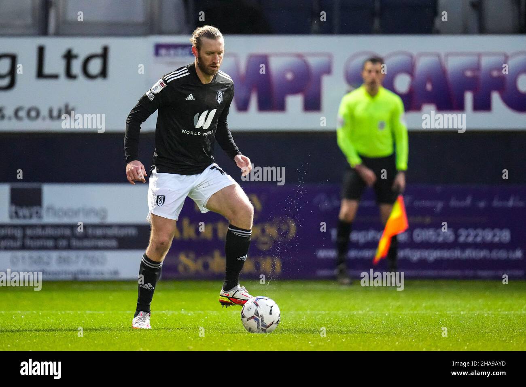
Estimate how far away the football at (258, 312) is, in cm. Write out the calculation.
Opposite edges: (240, 314), (280, 314)
True size ≈ 25.4 cm
Apparent size = 280 - 240 = 40 px
Focal length ≈ 1610 px
Depth = focal length * true size / apparent size = 1610 * 25.4 / 40 = 1022.4 cm
